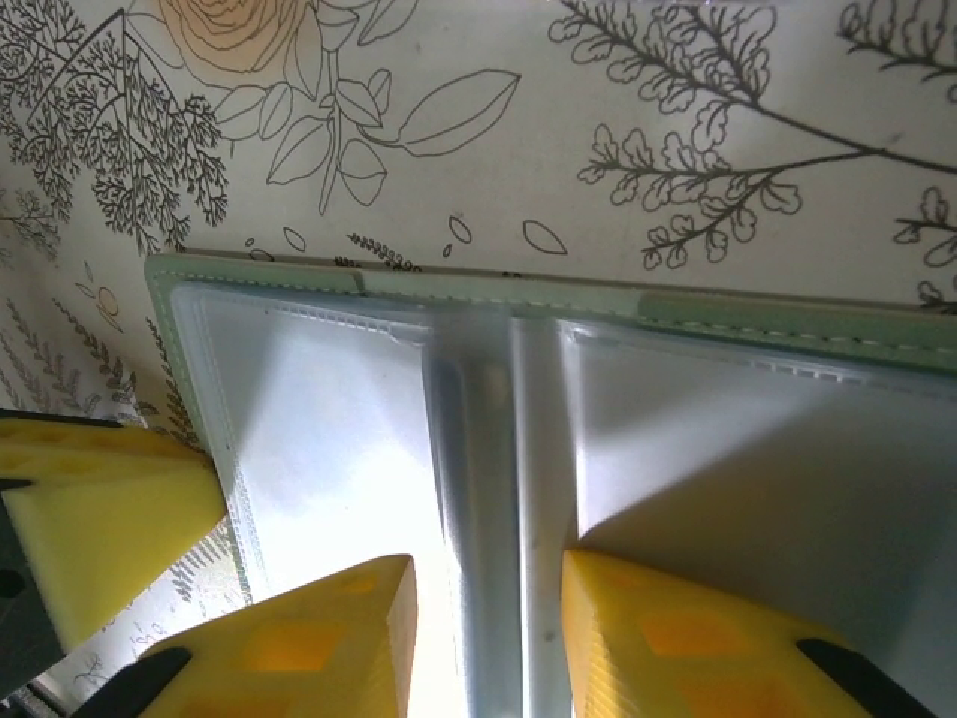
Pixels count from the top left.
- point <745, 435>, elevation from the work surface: 0.0 centimetres.
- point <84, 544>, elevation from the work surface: 2.8 centimetres.
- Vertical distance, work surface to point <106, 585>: 2.7 centimetres.
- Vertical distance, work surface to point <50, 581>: 3.5 centimetres.
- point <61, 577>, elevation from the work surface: 3.3 centimetres.
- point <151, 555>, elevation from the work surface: 1.7 centimetres.
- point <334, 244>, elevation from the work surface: 0.0 centimetres.
